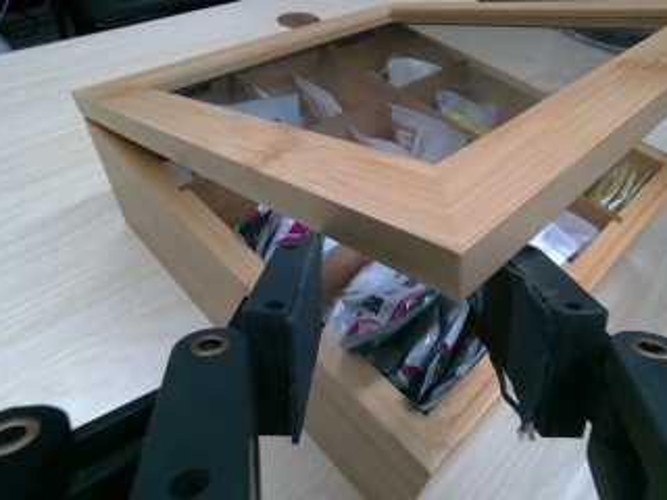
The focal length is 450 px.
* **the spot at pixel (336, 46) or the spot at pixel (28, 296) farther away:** spot at pixel (336, 46)
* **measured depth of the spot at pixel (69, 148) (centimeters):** 33.9
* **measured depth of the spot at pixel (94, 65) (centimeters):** 42.3
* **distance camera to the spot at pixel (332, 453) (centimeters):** 18.8
